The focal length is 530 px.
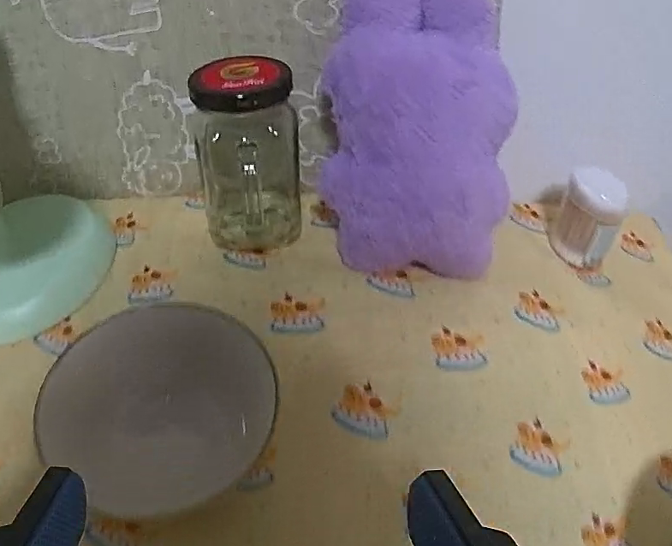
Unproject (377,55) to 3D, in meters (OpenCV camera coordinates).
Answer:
(0.032, -0.146, 0.333)

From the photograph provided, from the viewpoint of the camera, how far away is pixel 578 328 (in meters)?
0.37

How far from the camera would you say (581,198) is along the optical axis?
390mm

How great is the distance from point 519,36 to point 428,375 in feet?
0.91

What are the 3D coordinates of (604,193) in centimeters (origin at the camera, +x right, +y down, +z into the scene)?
(21.8, -6.8, 38.4)

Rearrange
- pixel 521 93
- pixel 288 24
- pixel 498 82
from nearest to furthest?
1. pixel 498 82
2. pixel 288 24
3. pixel 521 93

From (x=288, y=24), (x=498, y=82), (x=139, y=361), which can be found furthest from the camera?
(x=288, y=24)

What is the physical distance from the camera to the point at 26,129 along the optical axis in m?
0.41

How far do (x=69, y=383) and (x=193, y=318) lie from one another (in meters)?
0.08

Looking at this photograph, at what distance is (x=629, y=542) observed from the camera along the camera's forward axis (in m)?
0.26

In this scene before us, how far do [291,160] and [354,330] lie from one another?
0.13 meters

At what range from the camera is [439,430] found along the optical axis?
0.31 meters

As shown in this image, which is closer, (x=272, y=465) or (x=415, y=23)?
(x=272, y=465)

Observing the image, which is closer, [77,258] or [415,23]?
[415,23]

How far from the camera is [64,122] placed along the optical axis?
0.41m

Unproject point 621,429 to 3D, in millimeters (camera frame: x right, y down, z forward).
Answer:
(200, 98, 313)

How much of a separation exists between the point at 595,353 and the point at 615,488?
10.7 cm

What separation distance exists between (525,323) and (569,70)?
0.725 ft

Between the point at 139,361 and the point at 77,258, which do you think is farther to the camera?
the point at 77,258

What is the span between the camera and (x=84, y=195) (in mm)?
468

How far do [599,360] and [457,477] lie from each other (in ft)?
0.50

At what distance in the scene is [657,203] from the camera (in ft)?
1.60

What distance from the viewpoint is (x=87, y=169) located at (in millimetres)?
449
